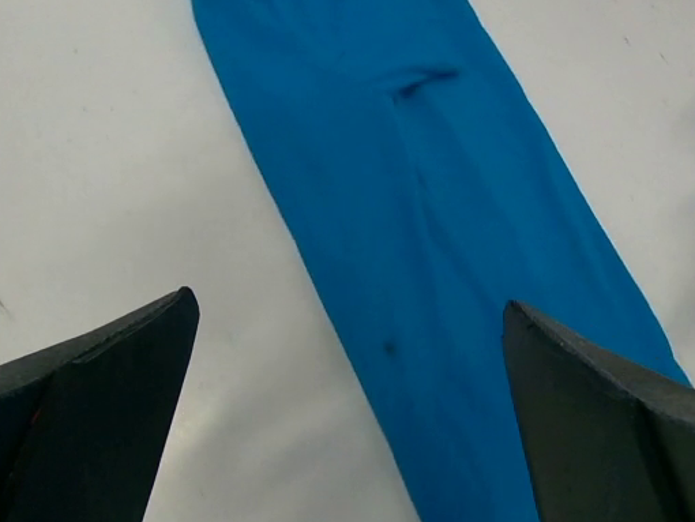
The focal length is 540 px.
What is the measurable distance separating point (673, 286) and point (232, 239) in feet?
1.036

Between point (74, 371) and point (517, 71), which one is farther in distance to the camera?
point (517, 71)

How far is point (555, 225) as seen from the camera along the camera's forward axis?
37.1 cm

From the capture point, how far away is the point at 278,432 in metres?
0.298

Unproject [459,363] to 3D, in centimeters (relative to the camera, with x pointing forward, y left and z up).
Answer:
(31.9, -6.8, -6.1)

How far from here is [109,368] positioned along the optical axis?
104mm

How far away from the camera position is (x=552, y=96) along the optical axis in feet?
1.367

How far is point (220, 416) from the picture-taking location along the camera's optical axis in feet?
0.970

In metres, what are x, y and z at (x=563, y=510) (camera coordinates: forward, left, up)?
(0.101, -0.041, -0.048)

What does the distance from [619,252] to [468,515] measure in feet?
0.708

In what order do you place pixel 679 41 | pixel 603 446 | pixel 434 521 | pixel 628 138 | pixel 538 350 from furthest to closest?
pixel 679 41
pixel 628 138
pixel 434 521
pixel 538 350
pixel 603 446

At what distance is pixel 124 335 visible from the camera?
0.110 meters

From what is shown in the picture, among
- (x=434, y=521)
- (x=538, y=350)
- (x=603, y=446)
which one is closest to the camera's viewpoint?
(x=603, y=446)

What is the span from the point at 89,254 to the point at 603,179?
36.1 centimetres

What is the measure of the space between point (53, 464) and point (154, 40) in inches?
13.47

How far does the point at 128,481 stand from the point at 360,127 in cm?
27.9

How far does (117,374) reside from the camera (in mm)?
107

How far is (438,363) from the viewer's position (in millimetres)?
317

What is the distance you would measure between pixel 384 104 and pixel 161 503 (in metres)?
0.272

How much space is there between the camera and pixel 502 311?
13.32 inches

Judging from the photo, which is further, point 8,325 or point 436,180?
point 436,180

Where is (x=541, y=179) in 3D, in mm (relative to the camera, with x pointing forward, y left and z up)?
(380, -141, 59)

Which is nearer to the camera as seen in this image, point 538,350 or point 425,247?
point 538,350
